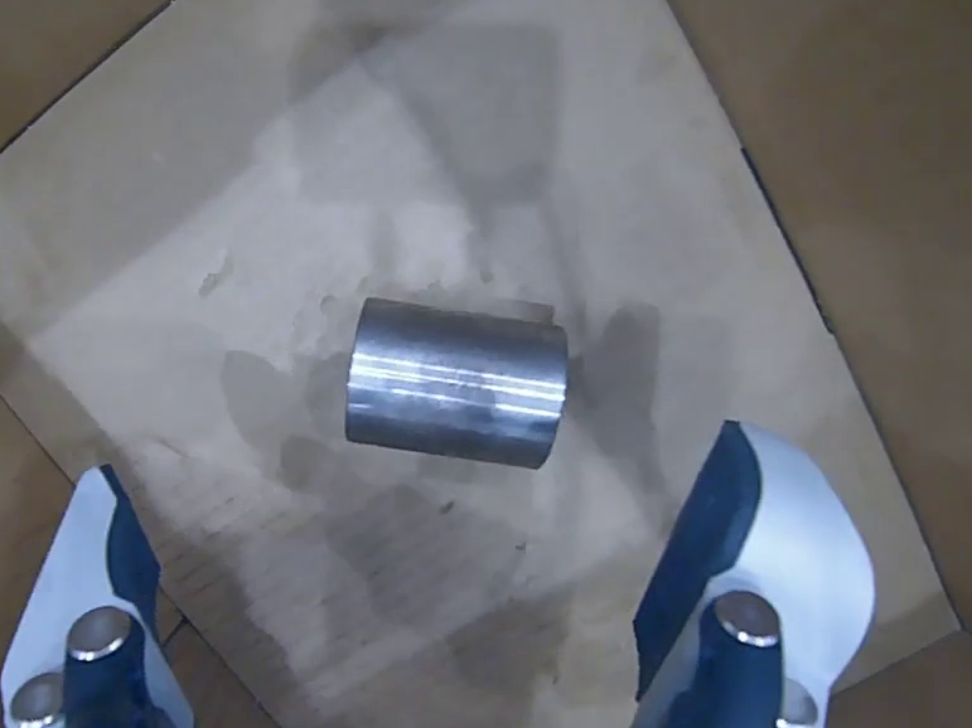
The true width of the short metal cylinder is 3 centimetres.
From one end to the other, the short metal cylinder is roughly 5 centimetres.
